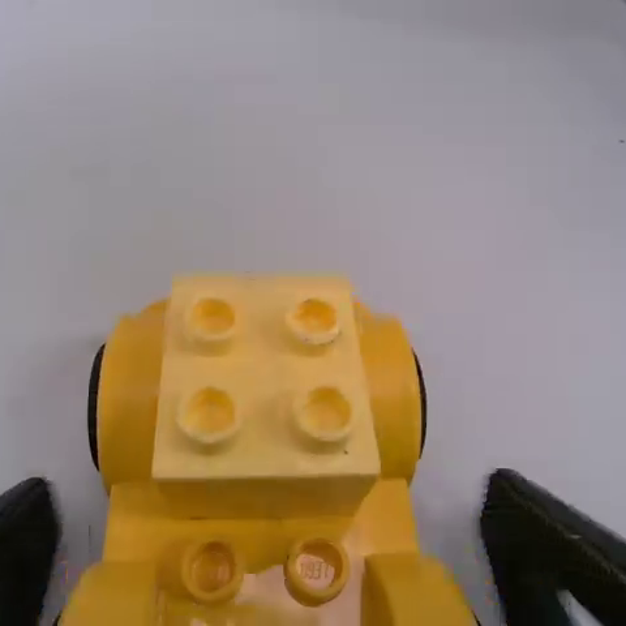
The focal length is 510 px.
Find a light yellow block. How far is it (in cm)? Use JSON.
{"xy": [265, 433], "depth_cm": 7.2}
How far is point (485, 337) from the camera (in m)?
0.14
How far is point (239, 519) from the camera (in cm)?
8.1
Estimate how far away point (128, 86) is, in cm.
20.4
